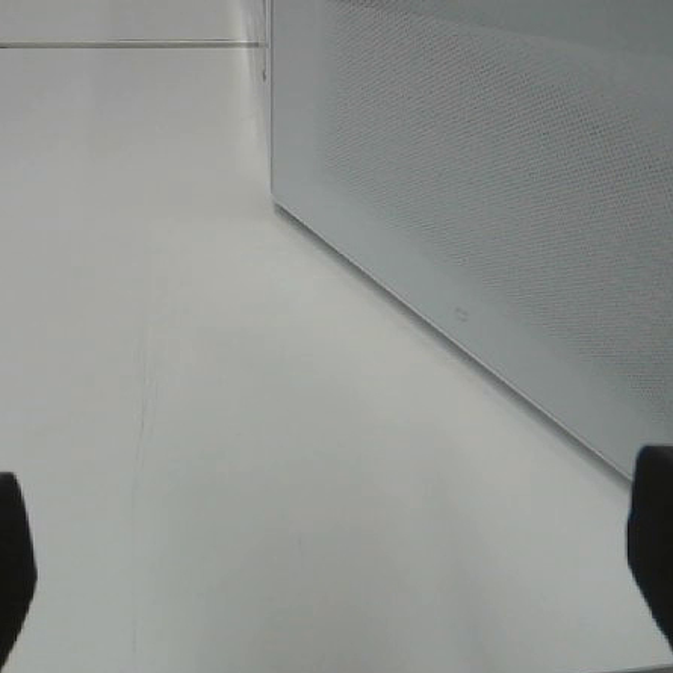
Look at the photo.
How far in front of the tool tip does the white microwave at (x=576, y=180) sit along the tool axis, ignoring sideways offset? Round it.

23 cm or so.

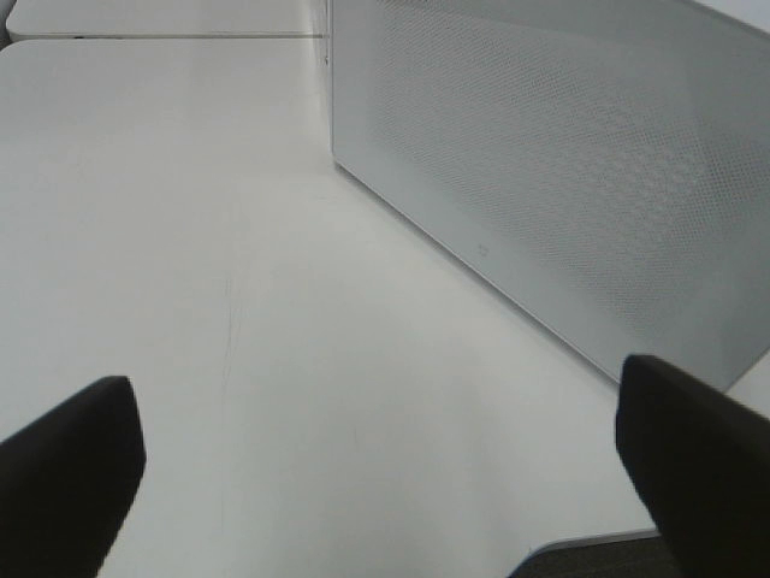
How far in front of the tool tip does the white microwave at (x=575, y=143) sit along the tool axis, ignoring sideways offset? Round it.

23 cm or so.

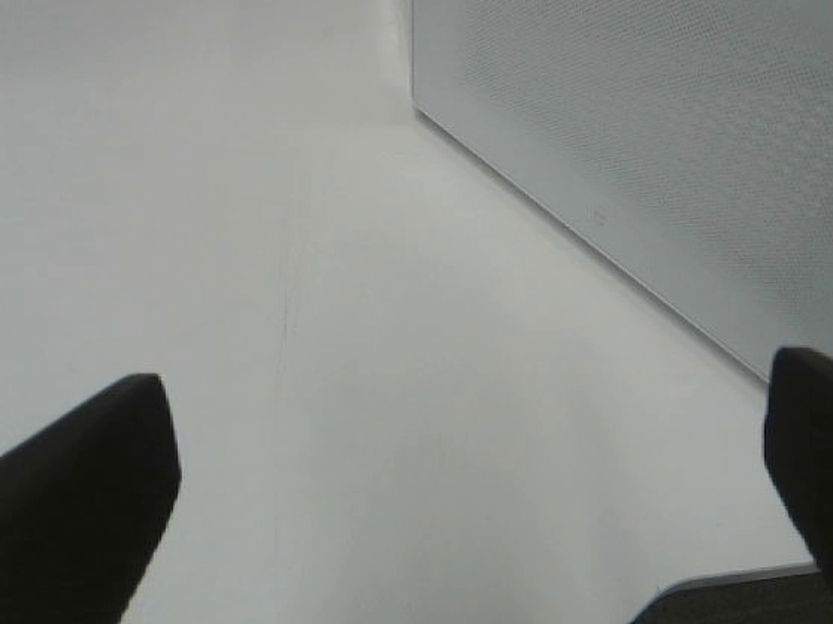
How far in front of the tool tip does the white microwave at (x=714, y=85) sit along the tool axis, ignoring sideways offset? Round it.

23 cm or so.

